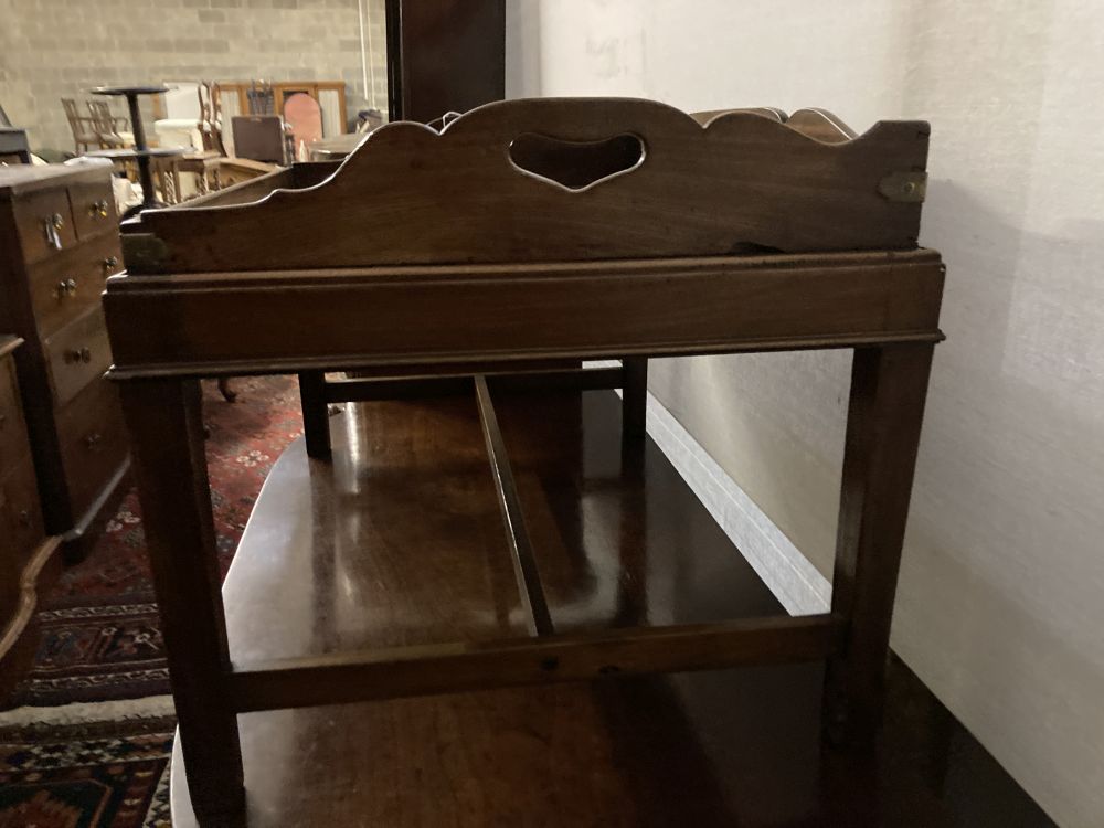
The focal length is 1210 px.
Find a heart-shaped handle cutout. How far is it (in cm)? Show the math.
Pixel: (576, 158)
Edge pixels: (510, 158), (643, 159)
Apparent size = √((643 − 510)² + (159 − 158)²) = 133 px
Actual size ≈ 10.3 cm
Distance = focal length × actual size / apparent size = 1210 × 10.3 / 133 = 93.7 cm
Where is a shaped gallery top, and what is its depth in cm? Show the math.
Pixel: (561, 192)
Edge pixels: (125, 231), (925, 165)
Apparent size = √((925 − 125)² + (231 − 165)²) = 803 px
Actual size ≈ 47.9 cm
Distance = focal length × actual size / apparent size = 1210 × 47.9 / 803 = 72.2 cm
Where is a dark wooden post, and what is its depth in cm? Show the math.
Pixel: (188, 587)
Edge pixels: (158, 379), (221, 823)
Apparent size = √((221 − 158)² + (823 − 379)²) = 448 px
Actual size ≈ 28.4 cm
Distance = focal length × actual size / apparent size = 1210 × 28.4 / 448 = 76.7 cm
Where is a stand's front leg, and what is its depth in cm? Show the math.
Pixel: (874, 524)
Edge pixels: (848, 736), (894, 346)
Apparent size = √((894 − 848)² + (736 − 346)²) = 393 px
Actual size ≈ 26.4 cm
Distance = focal length × actual size / apparent size = 1210 × 26.4 / 393 = 81.3 cm
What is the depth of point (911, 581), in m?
0.946
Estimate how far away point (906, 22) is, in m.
0.872
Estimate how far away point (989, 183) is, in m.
0.808
